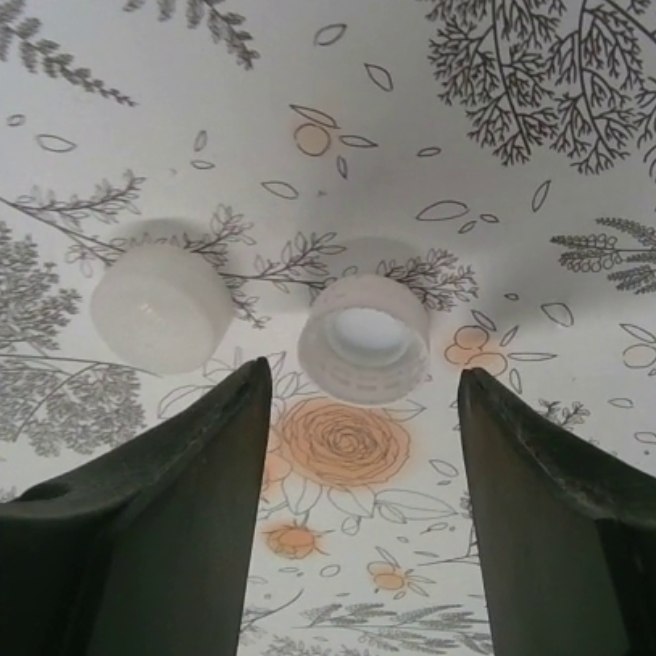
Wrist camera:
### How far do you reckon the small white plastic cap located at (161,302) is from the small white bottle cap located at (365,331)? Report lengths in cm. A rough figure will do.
Just about 5 cm.

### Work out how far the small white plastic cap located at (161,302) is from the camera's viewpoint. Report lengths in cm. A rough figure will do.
The depth is 15 cm.

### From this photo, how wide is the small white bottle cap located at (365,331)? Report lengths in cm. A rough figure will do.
3 cm or so.

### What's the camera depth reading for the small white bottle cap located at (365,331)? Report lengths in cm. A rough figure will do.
About 16 cm.

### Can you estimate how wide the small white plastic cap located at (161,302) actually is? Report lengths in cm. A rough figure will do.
Something like 3 cm.

